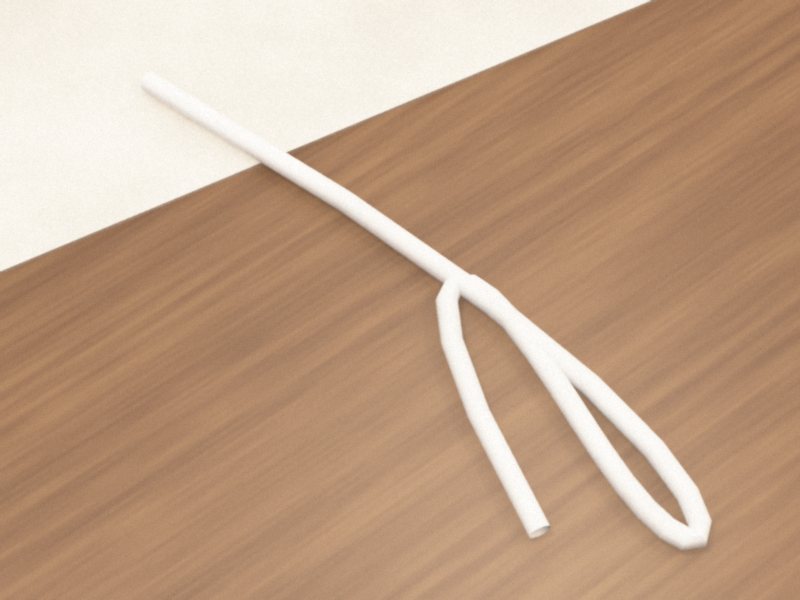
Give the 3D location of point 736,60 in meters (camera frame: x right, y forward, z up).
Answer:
(0.081, 0.399, 0.058)

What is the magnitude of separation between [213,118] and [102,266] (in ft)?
0.142

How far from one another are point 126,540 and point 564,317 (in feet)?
0.345

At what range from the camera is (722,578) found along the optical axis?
33.3 cm

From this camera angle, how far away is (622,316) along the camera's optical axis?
14.28 inches

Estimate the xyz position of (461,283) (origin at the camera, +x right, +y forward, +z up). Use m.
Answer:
(0.013, 0.360, 0.004)

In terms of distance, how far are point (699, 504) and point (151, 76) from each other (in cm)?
15.9

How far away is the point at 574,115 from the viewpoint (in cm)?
39.0

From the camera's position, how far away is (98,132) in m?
0.384

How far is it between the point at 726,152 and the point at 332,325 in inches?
4.01

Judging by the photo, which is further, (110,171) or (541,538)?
(110,171)

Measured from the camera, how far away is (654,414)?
13.81 inches

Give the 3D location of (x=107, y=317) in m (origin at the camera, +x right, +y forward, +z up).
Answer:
(-0.064, 0.361, -0.004)

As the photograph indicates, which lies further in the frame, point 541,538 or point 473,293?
point 473,293

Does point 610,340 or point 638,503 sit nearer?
point 638,503

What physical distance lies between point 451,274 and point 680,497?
0.069 meters

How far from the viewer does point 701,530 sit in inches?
13.05

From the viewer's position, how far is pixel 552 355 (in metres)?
0.351

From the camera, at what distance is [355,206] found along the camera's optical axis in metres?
0.369

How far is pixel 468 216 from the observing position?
37.5 cm

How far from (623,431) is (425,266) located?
5.7 centimetres
